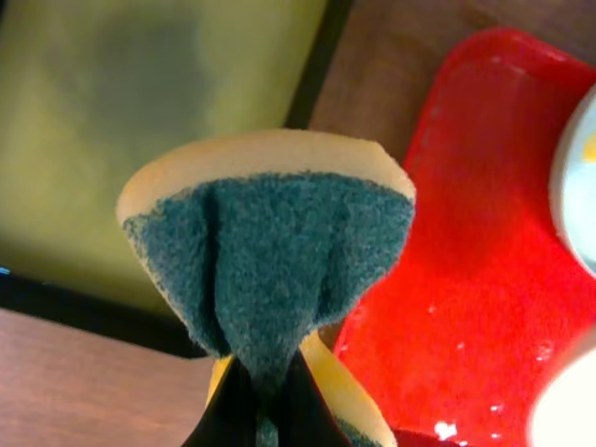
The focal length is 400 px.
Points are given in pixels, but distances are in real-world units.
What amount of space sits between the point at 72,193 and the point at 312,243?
21.3 cm

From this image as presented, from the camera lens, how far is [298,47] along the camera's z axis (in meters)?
0.25

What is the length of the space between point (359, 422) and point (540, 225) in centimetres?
27.6

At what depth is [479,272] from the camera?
305 millimetres

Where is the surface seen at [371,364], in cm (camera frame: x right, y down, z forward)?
(5.2, 10.1, 29.3)

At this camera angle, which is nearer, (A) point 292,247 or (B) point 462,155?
(A) point 292,247

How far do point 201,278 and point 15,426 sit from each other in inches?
10.43

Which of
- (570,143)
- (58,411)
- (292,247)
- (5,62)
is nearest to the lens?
(292,247)

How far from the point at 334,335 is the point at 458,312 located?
3.79 inches

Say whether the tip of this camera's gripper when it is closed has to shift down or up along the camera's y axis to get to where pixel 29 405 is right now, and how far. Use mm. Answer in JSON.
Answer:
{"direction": "down", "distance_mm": 82}

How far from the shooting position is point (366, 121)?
273mm

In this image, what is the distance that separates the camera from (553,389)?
326 mm

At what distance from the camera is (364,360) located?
0.955 ft

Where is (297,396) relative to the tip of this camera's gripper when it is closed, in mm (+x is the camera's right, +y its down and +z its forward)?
(7, -5, -27)

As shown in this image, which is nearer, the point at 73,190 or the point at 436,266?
the point at 73,190

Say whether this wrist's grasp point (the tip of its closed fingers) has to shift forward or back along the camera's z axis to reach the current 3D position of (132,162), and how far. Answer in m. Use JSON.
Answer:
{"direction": "forward", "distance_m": 0.144}

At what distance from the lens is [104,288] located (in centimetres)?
24.3

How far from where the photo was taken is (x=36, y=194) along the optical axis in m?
0.23

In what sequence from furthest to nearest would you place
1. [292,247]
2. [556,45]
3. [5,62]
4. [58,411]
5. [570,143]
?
[556,45]
[570,143]
[58,411]
[5,62]
[292,247]

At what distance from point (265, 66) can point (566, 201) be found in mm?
239

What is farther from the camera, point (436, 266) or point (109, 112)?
point (436, 266)

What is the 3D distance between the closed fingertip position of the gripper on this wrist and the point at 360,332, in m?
0.20

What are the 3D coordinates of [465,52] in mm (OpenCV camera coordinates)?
(111, -114, 276)

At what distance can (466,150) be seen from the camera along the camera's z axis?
0.953 ft

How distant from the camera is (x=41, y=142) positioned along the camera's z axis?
0.23 meters

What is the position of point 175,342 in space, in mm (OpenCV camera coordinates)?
(-74, 71, 237)

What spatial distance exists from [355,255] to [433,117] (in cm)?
23.7
